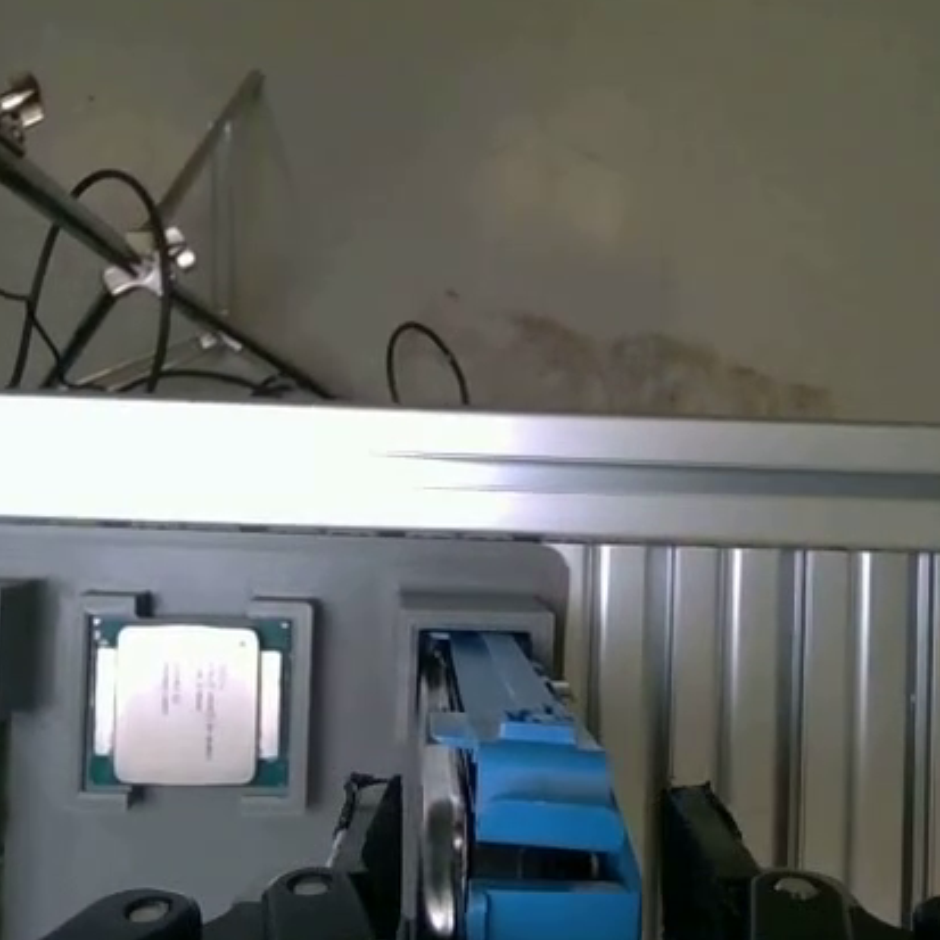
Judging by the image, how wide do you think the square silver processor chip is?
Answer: 3.7 centimeters
